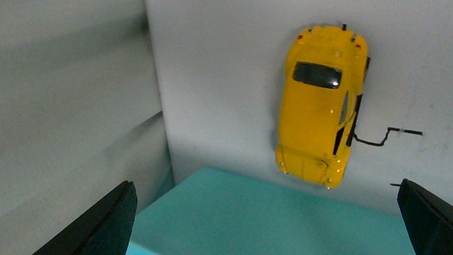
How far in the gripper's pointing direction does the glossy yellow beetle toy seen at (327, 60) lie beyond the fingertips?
9.2 cm
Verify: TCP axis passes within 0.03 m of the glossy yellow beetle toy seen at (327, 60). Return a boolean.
false
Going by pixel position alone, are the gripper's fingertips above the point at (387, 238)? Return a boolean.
true
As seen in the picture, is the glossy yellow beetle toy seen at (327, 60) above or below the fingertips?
above
